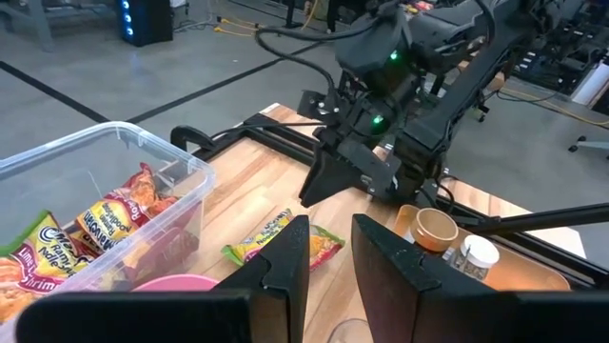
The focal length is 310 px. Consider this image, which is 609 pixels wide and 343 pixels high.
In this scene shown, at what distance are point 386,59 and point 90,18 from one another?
172.84 inches

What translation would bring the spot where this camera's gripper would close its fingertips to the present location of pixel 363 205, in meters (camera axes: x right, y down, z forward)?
(0.102, 0.041, 0.491)

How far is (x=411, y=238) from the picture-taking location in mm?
428

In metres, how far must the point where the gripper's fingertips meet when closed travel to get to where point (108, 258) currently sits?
0.239

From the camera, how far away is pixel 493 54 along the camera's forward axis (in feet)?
1.588

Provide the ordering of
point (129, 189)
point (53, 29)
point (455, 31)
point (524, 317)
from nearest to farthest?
point (524, 317), point (455, 31), point (129, 189), point (53, 29)

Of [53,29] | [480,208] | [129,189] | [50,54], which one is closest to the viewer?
[129,189]

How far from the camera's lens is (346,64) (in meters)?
0.313

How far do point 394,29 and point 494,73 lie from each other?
0.294 meters

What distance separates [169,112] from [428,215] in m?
2.324

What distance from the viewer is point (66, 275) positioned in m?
0.311

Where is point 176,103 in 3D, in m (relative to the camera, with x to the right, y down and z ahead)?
(-1.047, -0.573, 2.476)

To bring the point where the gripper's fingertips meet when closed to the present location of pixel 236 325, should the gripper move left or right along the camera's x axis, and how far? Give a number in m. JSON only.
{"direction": "left", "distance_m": 0.018}

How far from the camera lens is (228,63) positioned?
10.951 feet

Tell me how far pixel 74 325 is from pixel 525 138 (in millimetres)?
3813

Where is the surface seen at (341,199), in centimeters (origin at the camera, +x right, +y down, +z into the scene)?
(6.8, 4.9, 60.2)

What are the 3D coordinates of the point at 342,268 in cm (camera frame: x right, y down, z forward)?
(5.5, 14.4, 47.6)

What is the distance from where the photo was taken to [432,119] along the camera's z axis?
514 millimetres

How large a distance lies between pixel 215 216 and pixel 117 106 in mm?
2279

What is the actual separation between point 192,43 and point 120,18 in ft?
2.495

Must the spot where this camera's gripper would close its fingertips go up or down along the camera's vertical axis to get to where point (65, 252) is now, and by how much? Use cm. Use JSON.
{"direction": "down", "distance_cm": 6.4}

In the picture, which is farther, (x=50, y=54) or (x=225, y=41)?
(x=225, y=41)

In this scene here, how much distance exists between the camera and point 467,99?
503 millimetres

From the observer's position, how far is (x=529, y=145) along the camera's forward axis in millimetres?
2980

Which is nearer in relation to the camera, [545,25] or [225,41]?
[545,25]

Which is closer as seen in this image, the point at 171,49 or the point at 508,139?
the point at 508,139

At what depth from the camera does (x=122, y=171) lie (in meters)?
0.438
